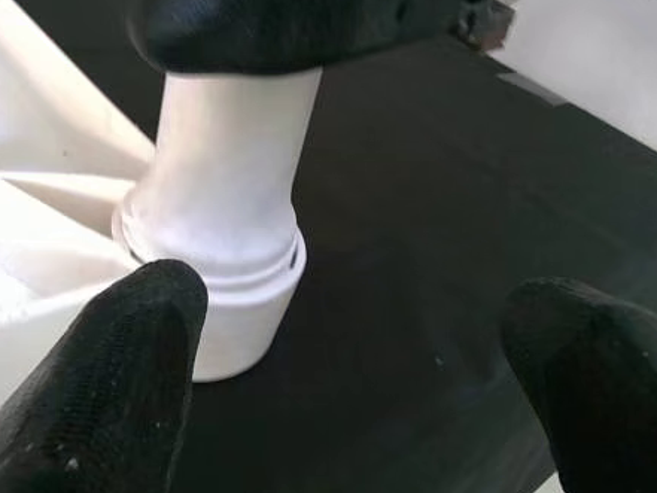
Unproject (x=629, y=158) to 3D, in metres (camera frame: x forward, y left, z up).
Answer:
(0.510, -0.253, 0.074)

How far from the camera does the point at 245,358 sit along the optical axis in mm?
225

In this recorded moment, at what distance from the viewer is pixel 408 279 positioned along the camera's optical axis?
0.992ft

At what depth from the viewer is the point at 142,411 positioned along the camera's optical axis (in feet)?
0.234

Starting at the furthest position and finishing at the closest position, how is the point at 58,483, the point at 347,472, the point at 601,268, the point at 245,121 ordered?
the point at 601,268
the point at 347,472
the point at 245,121
the point at 58,483

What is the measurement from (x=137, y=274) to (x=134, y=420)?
1.18 inches

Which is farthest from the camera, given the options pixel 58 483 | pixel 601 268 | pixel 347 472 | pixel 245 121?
pixel 601 268

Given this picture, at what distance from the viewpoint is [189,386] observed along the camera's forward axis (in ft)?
0.308

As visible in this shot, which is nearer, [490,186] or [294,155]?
[294,155]

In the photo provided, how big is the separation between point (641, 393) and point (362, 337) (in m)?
0.195

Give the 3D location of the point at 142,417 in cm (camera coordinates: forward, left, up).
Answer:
(7.1, 2.1, -2.0)

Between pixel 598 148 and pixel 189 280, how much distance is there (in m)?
0.491

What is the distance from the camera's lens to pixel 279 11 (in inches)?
3.72

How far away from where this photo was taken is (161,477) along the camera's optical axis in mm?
77

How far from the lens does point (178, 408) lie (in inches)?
3.27

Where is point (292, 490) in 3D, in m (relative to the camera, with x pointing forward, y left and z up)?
(0.210, 0.012, -0.082)

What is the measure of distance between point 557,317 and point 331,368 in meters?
0.168

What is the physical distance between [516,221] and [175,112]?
0.269 meters

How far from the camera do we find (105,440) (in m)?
0.064

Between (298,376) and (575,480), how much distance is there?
0.548 feet

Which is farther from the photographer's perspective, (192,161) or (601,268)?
(601,268)

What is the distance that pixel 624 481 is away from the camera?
72mm

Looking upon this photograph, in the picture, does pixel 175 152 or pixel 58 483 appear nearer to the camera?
pixel 58 483
